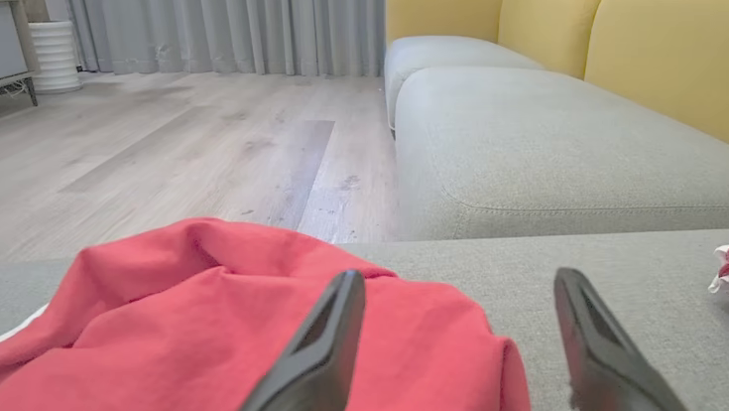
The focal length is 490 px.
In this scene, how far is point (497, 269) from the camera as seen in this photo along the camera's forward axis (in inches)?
13.03

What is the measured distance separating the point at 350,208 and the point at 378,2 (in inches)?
93.68

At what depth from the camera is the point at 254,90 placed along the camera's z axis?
2992 mm

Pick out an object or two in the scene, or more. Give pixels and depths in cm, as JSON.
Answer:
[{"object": "wooden floor", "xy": [70, 156], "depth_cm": 186.0}]

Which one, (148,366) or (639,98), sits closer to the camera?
(148,366)

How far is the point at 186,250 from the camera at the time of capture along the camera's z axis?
23.4 cm

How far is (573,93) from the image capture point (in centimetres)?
105.6

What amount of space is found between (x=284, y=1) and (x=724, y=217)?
3.269m

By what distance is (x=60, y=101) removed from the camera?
272.2 cm

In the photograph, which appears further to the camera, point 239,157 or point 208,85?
point 208,85

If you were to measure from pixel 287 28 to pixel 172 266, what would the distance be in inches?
135.50

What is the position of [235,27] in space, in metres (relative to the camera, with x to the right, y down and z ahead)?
(-0.815, -1.153, 3.452)

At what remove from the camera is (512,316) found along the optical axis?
27.2 cm

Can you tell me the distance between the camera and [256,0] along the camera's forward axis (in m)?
3.388

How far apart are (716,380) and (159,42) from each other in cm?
379.9

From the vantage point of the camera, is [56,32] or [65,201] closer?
[65,201]

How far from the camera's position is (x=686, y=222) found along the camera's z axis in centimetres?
53.9

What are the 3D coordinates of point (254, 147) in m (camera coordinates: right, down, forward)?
(-0.398, -0.212, 1.937)
